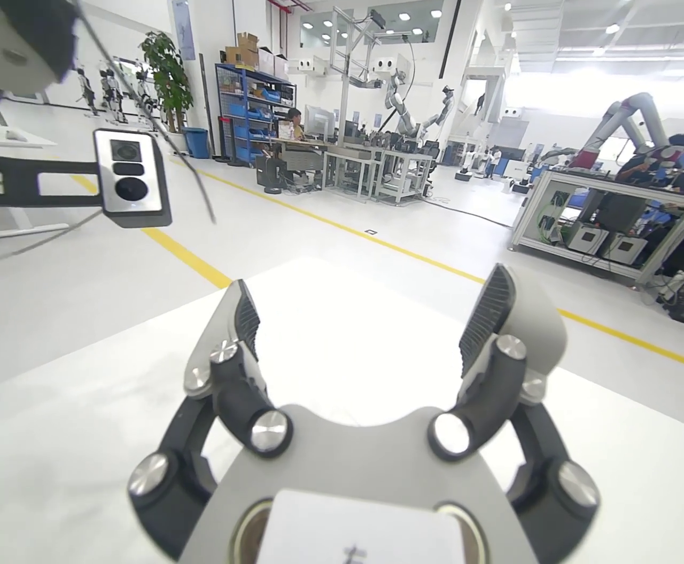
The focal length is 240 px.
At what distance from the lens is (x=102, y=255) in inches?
63.81

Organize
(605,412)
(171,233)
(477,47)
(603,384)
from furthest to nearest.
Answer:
(477,47) > (171,233) > (603,384) > (605,412)

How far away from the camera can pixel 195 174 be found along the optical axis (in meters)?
3.522

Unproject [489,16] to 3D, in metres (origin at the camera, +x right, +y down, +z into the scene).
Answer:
(2.509, -4.898, 4.722)

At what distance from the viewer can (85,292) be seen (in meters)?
1.308

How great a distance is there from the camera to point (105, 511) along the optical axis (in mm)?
194

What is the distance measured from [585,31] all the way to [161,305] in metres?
8.067

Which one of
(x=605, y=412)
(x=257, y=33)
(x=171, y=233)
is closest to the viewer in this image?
(x=605, y=412)

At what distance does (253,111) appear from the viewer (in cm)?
431.6

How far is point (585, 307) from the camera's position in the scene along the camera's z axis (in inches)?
76.71

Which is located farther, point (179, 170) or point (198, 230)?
point (179, 170)

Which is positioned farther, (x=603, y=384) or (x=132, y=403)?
(x=603, y=384)

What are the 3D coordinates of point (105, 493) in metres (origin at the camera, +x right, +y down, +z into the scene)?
(-0.222, 0.199, 0.203)

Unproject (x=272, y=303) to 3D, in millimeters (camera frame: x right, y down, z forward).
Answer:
(-173, 76, 455)

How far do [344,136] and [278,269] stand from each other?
4.400m

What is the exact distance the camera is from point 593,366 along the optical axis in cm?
139.9

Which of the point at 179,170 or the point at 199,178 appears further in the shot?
the point at 179,170

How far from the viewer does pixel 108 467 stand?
21.9 cm

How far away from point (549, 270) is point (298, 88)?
19.309 feet

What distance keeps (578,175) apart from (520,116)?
4044 mm

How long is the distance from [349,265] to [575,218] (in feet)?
8.821

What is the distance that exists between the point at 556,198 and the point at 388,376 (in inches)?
125.46

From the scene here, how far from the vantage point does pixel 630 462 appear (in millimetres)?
295
